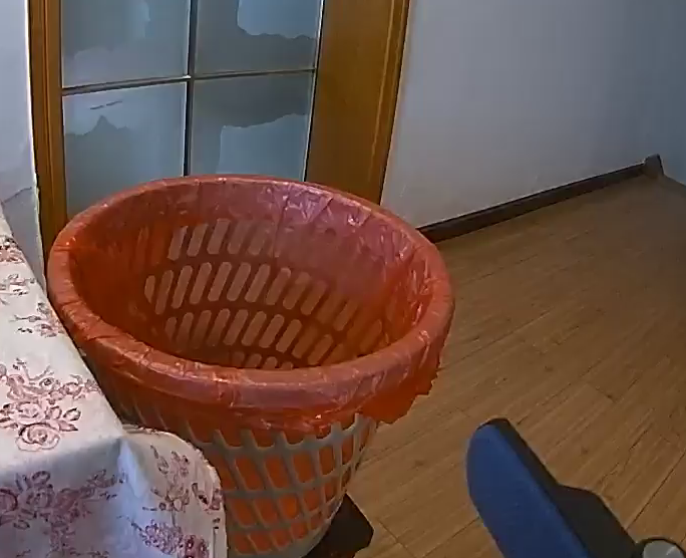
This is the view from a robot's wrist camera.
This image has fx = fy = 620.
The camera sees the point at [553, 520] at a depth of 0.083 meters.
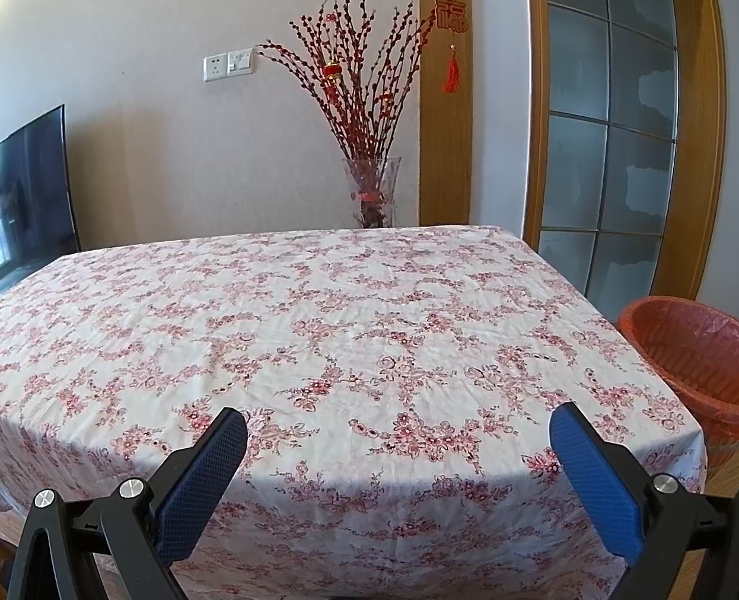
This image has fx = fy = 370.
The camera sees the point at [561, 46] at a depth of 1.087 meters.
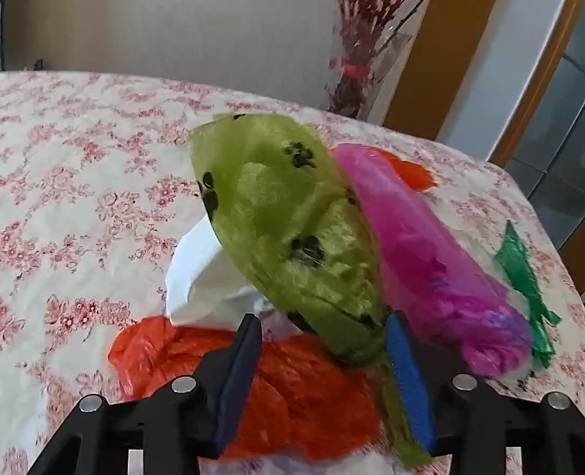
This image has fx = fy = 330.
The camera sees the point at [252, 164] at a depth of 0.108 meters.
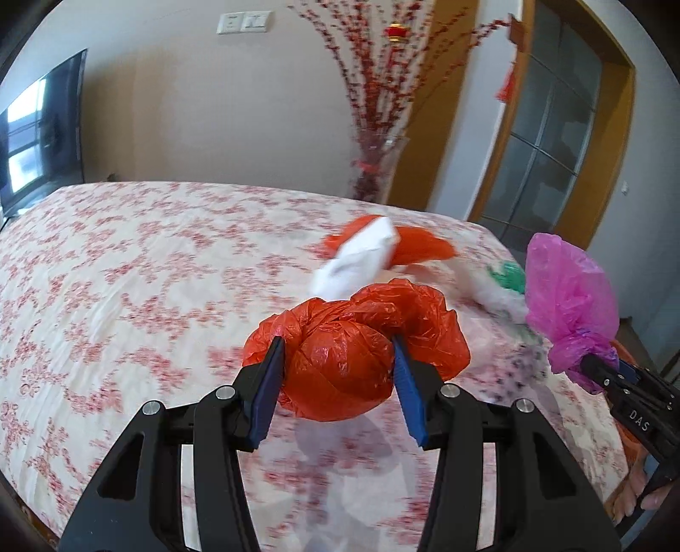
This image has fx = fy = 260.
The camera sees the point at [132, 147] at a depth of 0.705 meters.
